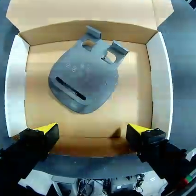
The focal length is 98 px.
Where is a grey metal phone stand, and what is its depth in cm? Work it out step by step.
Pixel: (83, 80)
Edge pixels: (63, 54), (114, 90)
Apparent span = √((114 − 63)² + (90 − 54)²) = 62 px
Physical span ≈ 7.0 cm
Depth = focal length × physical span ÷ apparent span = 98 × 7.0 ÷ 62 = 11.1 cm
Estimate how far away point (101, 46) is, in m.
0.10
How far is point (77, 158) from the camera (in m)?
0.12
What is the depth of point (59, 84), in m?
0.10
